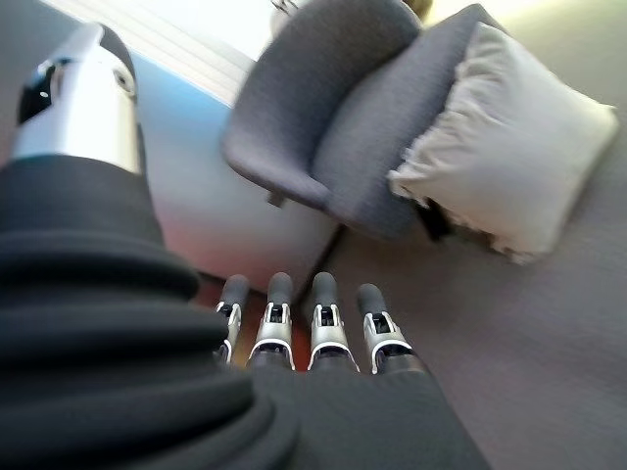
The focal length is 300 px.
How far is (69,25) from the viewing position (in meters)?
1.152

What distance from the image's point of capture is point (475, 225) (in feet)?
2.481
